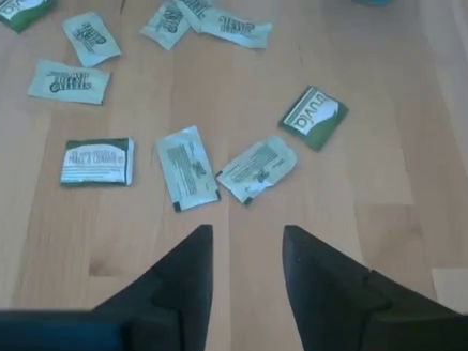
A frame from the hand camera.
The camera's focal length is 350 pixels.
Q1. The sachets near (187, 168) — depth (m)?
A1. 0.262

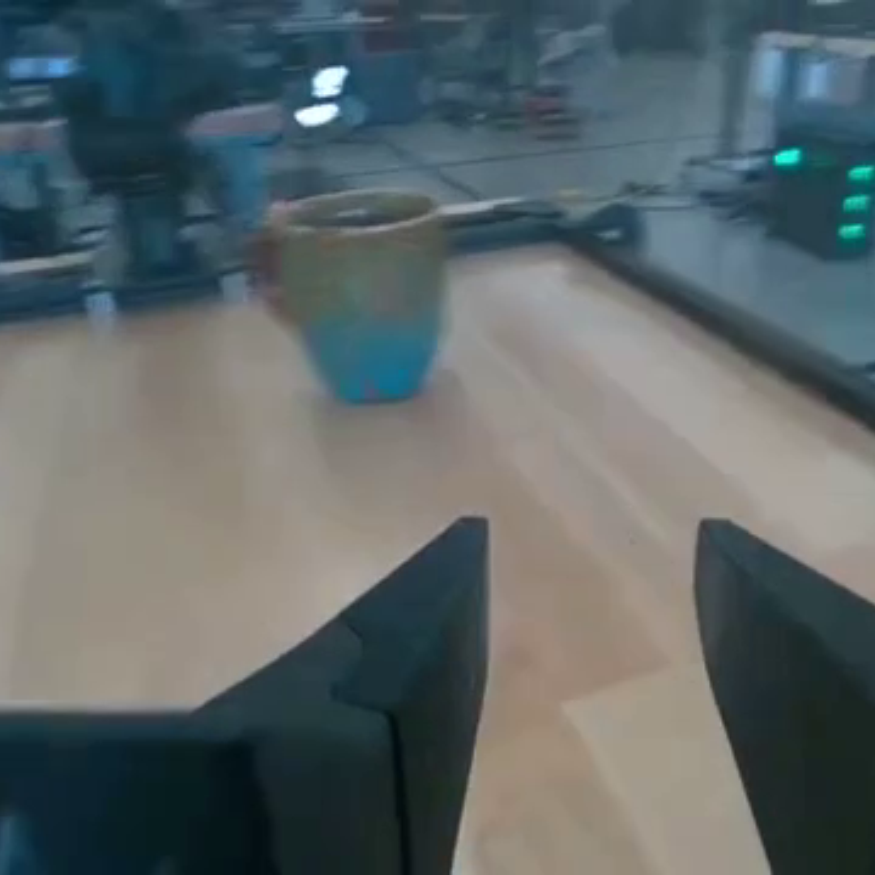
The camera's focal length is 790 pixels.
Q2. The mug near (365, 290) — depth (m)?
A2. 0.438

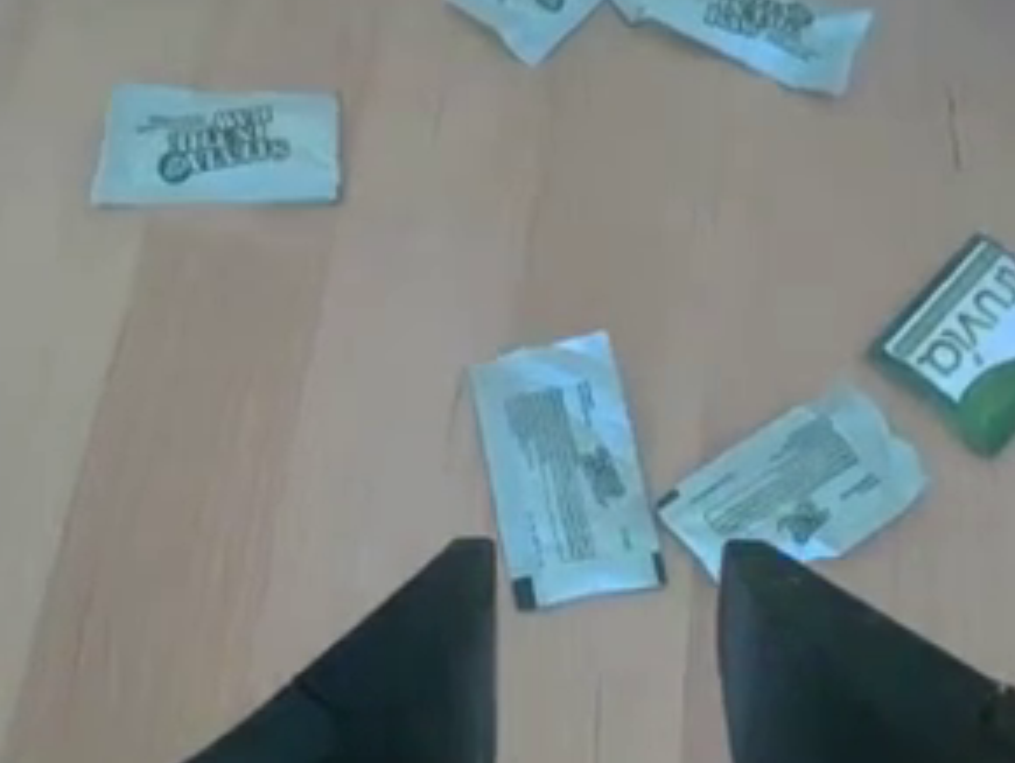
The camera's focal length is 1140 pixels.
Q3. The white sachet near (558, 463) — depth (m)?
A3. 0.266

